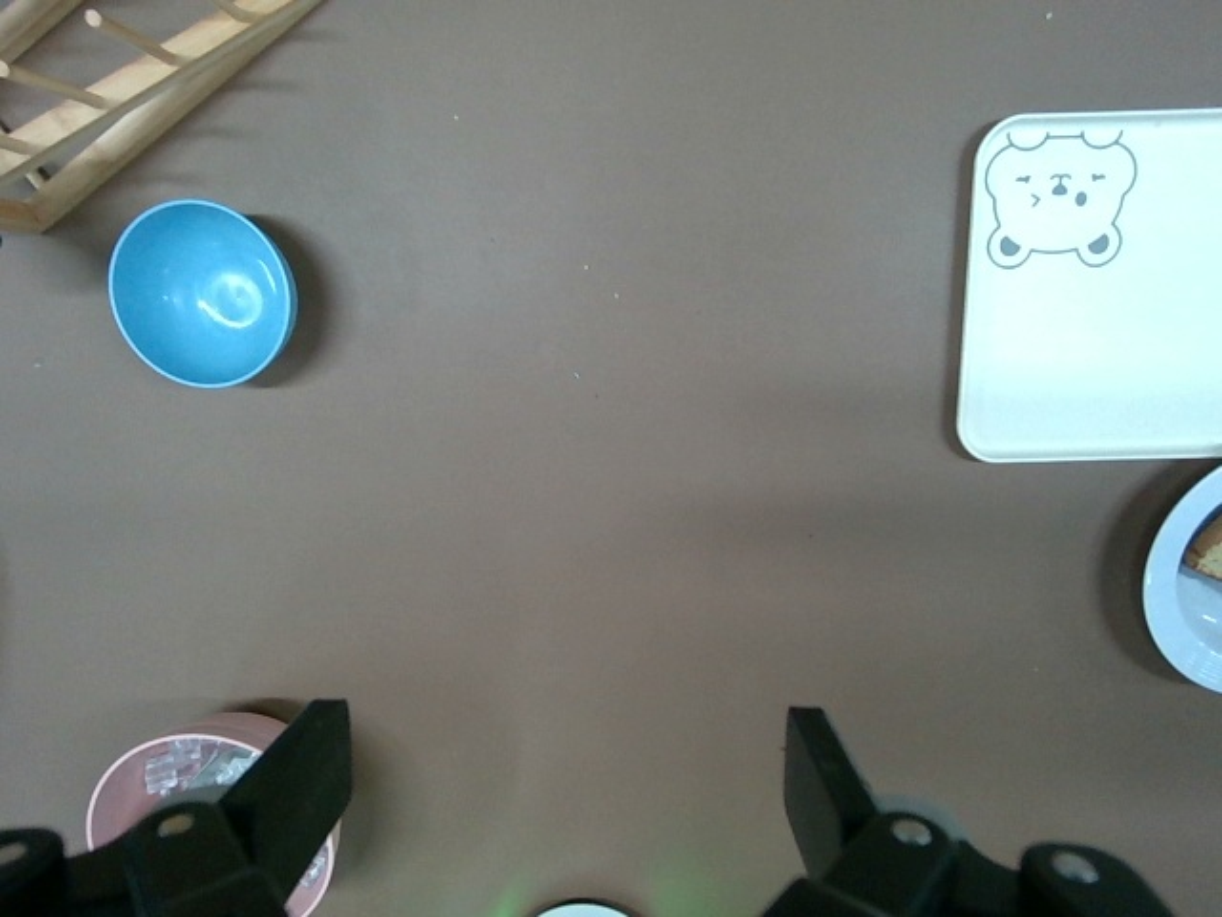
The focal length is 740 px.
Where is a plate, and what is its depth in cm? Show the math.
Position in the image: (1093, 295)
Edges: (1090, 113), (1090, 459)
Apparent span = 459 - 113 = 346 px
Actual span ≈ 26.9 cm
Distance = focal length * actual span / apparent span = 740 * 26.9 / 346 = 57.5 cm
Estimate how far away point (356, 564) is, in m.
0.638
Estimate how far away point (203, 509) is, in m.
0.630
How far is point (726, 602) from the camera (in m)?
0.641
